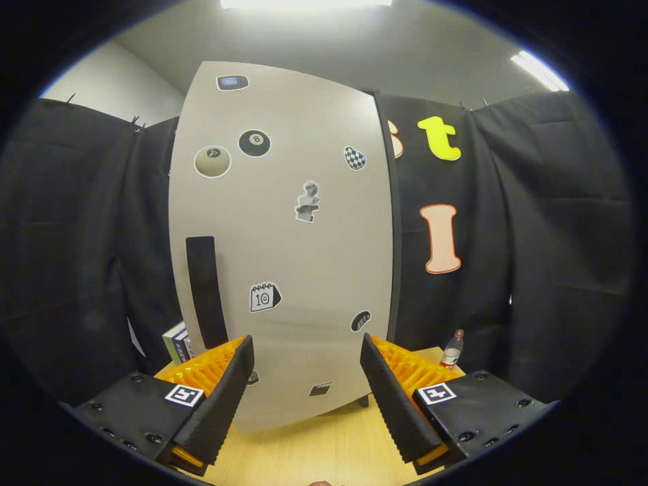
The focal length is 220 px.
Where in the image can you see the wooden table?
[319,451]

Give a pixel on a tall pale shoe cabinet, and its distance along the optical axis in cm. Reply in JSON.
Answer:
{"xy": [285, 243], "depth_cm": 27.4}

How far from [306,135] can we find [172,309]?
95.7 cm

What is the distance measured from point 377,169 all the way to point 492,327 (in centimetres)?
100.1

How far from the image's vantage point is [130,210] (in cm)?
75.9

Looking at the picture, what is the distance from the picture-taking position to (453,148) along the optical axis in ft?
2.578

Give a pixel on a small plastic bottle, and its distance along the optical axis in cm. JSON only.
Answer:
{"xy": [452, 349], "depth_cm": 56.0}

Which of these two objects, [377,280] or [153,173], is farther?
[153,173]

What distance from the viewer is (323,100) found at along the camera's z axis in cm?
30.1

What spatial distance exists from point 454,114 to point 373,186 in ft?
3.078

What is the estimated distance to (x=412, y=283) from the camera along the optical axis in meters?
0.810

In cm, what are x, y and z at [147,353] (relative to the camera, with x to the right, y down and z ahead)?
(-94.5, 68.0, 77.3)

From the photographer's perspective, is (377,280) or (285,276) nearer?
(285,276)

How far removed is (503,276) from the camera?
2.436ft

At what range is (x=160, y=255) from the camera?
0.774 metres

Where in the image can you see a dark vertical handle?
(206, 291)

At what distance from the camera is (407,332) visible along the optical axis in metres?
0.821

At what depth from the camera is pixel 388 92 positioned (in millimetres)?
788

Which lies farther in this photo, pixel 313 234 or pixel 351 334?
pixel 351 334

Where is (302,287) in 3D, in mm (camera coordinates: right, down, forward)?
(-29, 67, 290)

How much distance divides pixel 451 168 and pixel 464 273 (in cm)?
50.8
